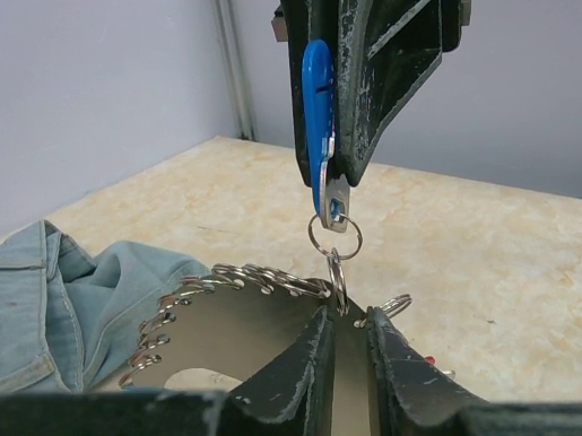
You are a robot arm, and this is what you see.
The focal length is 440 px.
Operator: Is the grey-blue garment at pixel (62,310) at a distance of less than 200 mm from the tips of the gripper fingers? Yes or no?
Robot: no
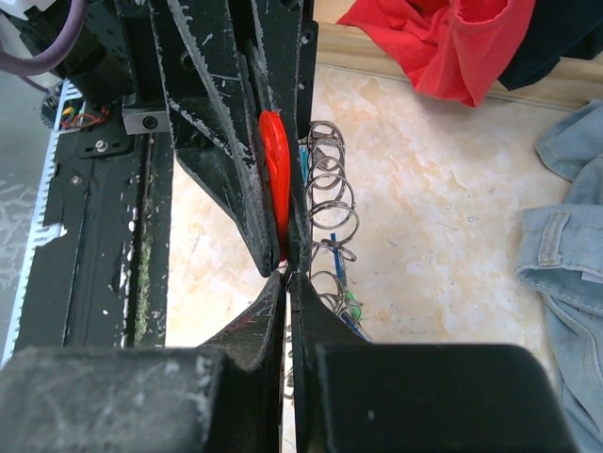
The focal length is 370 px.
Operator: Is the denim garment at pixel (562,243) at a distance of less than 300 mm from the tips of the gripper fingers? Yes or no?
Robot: yes
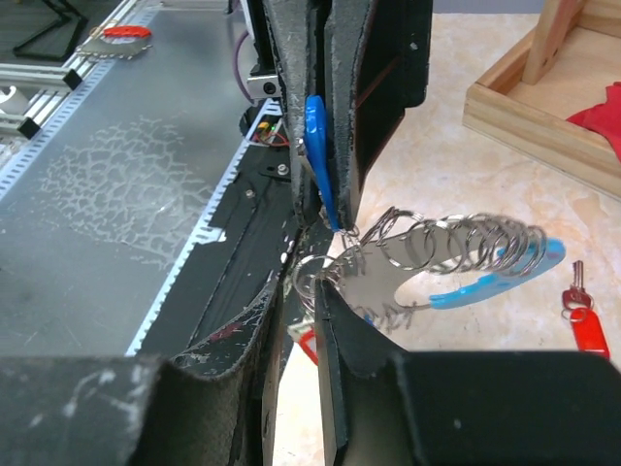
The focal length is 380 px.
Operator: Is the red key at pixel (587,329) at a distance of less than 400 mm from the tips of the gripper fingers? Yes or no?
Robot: yes
